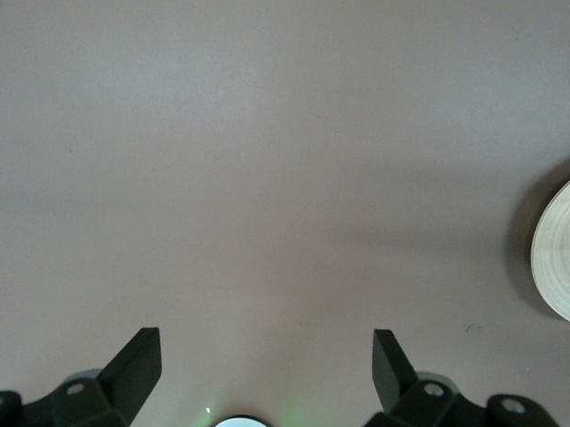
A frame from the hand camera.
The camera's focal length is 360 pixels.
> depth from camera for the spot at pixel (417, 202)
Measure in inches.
I'd say 23.1 in.
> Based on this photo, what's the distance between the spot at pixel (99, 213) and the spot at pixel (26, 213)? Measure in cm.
I'd say 13.3 cm.
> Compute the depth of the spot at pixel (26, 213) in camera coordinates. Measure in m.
The camera is 0.636 m from the spot at pixel (26, 213).
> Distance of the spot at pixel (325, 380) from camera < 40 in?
yes
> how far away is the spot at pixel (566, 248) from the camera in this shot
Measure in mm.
It's roughly 568 mm from the lens.
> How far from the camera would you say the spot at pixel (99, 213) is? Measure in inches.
About 24.7 in.
